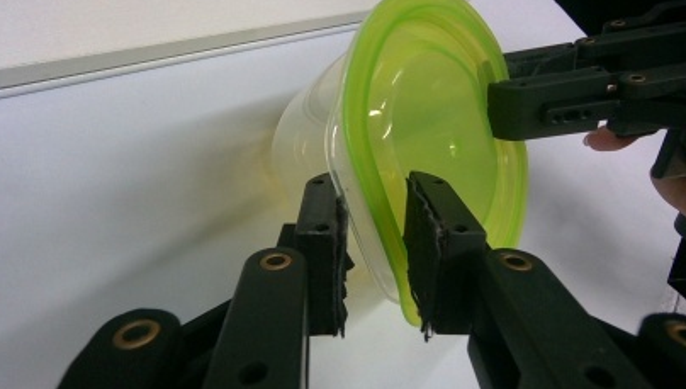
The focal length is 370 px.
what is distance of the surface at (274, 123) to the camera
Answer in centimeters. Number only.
18.2
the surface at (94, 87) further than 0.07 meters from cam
yes
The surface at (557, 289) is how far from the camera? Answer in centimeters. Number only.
6.1
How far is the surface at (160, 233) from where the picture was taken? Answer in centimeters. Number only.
13.5
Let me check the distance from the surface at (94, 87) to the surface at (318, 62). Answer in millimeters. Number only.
116
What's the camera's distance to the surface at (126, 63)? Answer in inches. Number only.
6.0
